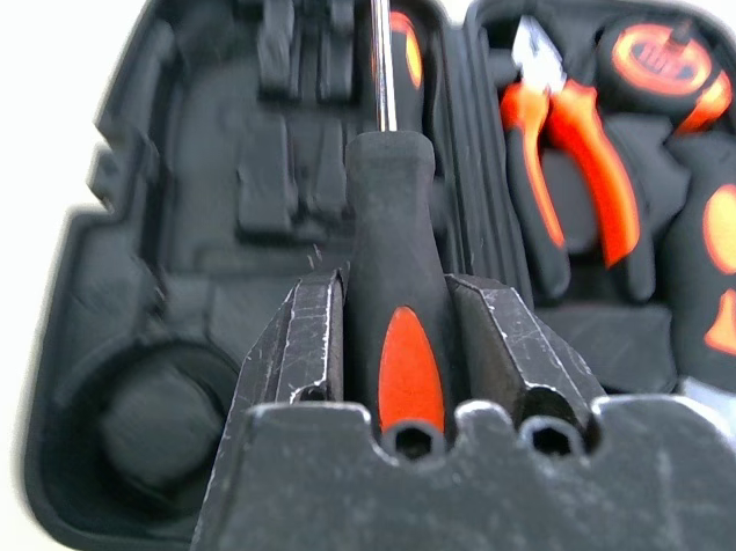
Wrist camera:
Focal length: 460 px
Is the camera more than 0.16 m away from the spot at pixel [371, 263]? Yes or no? no
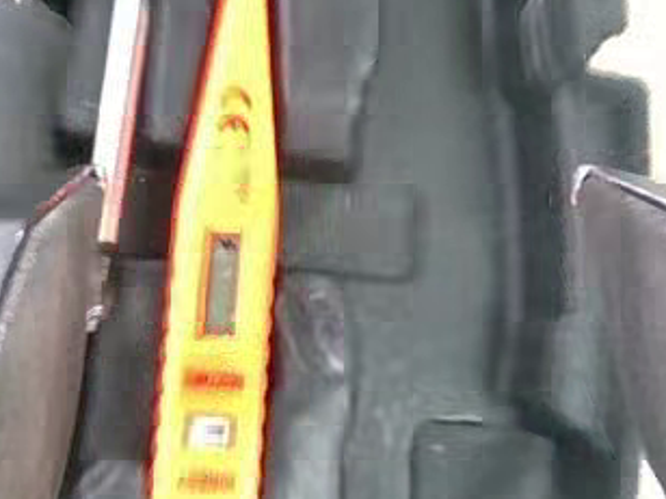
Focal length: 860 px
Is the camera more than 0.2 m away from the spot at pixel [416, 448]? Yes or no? no
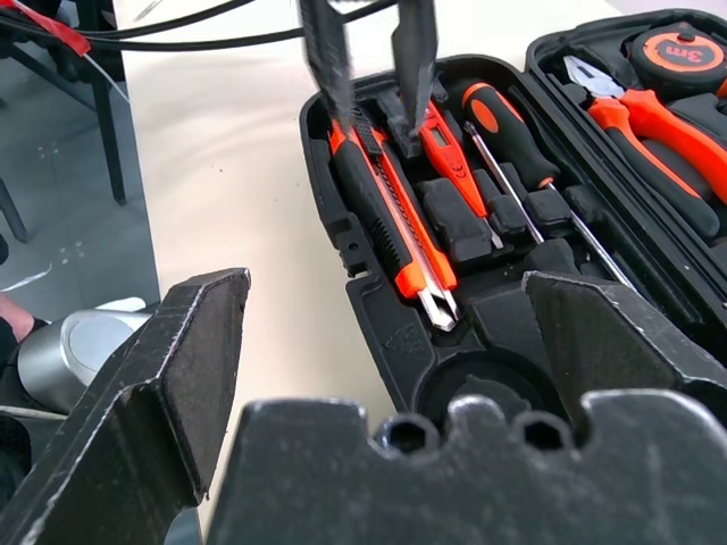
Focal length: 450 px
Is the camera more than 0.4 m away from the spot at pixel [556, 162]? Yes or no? no
